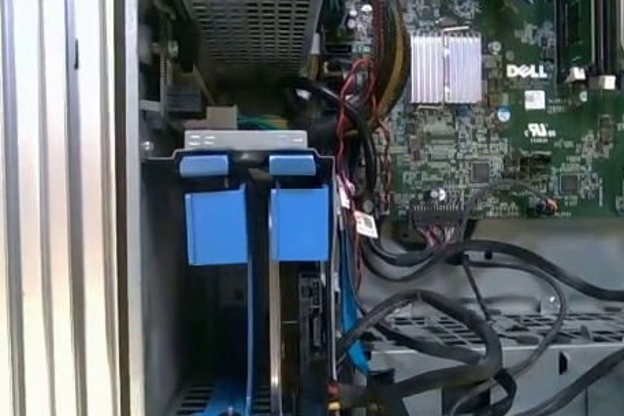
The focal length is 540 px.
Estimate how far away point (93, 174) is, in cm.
34.2
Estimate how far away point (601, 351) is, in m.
0.26
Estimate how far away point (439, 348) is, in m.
0.26
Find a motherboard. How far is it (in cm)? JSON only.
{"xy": [574, 84], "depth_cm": 33.7}
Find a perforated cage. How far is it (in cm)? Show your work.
Location: (255, 23)
Edges: (199, 28), (315, 28)
Size in the image = 315 − 199 = 116 px
Physical size ≈ 5.0 cm
Depth = focal length × physical size ÷ size in the image = 540 × 5.0 ÷ 116 = 23.3 cm
